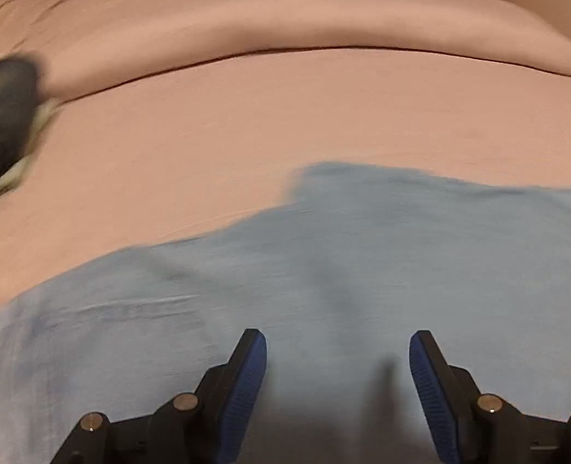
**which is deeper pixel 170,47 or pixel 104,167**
Farther: pixel 170,47

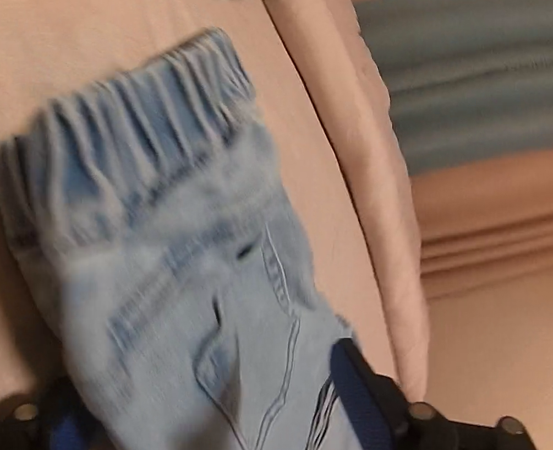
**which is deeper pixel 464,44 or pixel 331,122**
Farther: pixel 464,44

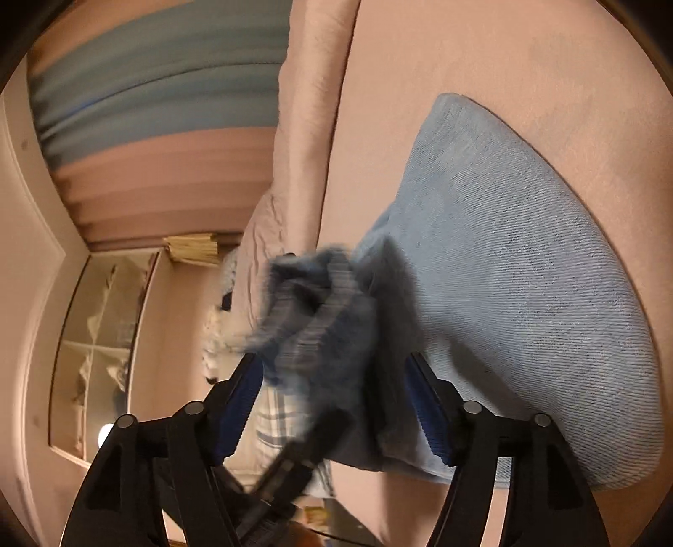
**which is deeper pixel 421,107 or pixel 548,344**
Farther: pixel 421,107

